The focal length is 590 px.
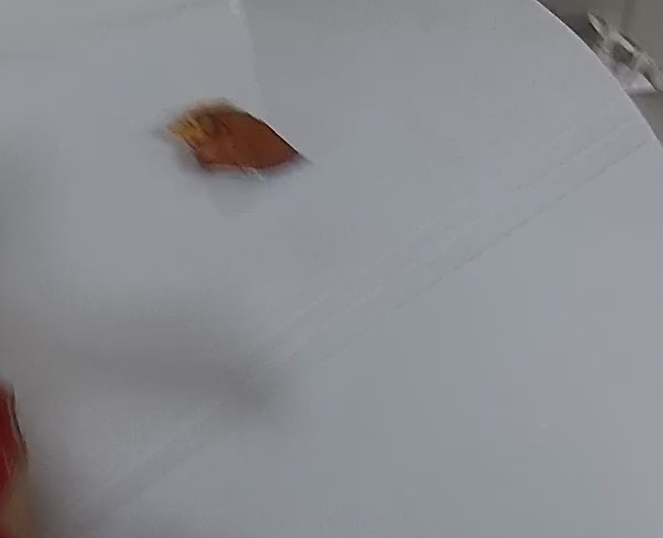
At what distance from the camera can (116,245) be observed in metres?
0.270

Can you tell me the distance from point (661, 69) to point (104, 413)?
1.894 metres

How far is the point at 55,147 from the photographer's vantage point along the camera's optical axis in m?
0.337

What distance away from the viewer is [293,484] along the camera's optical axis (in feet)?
0.609

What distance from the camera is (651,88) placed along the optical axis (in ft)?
5.324

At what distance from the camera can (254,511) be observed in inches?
7.10

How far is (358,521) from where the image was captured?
175 mm

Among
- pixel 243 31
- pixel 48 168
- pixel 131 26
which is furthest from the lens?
pixel 131 26

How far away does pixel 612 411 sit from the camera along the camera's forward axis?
193 millimetres

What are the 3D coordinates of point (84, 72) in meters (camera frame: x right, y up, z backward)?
(-0.182, 0.157, -0.401)

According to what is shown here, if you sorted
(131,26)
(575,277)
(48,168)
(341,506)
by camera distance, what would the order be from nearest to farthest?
(341,506) → (575,277) → (48,168) → (131,26)

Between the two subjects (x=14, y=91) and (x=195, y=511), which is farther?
(x=14, y=91)

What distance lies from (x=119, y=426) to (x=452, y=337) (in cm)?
13.1

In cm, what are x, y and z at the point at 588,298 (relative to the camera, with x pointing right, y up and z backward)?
(10.6, -0.9, -22.6)

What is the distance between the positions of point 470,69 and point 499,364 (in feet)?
0.694

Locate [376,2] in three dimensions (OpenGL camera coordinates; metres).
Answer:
(0.034, 0.209, -0.421)

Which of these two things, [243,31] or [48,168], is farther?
[243,31]

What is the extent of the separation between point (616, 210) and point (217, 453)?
0.693 ft

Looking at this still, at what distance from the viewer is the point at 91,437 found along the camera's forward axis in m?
0.203

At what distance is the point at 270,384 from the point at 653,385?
0.147 m

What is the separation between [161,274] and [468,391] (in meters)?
0.141

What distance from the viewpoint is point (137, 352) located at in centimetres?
22.7
